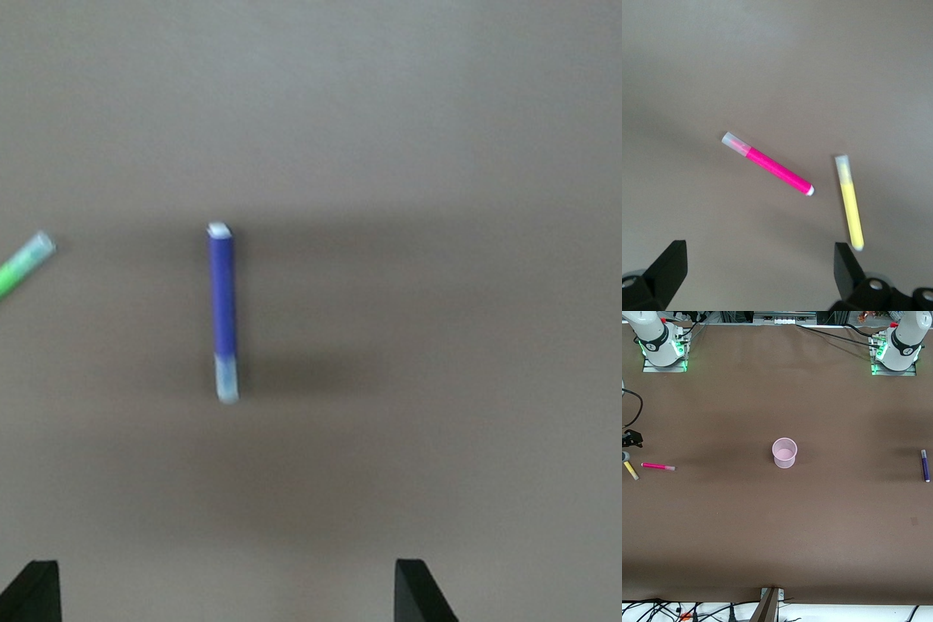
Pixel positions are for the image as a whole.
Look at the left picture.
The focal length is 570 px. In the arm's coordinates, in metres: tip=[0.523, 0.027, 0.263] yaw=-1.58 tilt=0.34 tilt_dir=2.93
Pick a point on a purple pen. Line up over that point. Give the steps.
Purple pen: at (221, 311)
Spot straight below the gripper: (275, 292)
Error right in the picture ~ -0.037 m
Error up in the picture ~ -0.011 m
Picture right, in the arm's axes = (cos(yaw), sin(yaw)) = (cos(-1.58), sin(-1.58)) = (-0.009, -1.000)
Picture up, in the arm's axes = (-sin(yaw), cos(yaw)) = (1.000, -0.009)
Move = error right * picture right + error up * picture up = -0.037 * (-0.009, -1.000) + (-0.011) * (1.000, -0.009) = (-0.011, 0.037) m
New position = tip + move = (0.523, 0.027) + (-0.011, 0.037) = (0.512, 0.064) m
Length of the move = sqrt((-0.011)**2 + 0.037**2) = 0.039 m
Lined up before the move (within 0.02 m)? 0.039 >= 0.02, so no
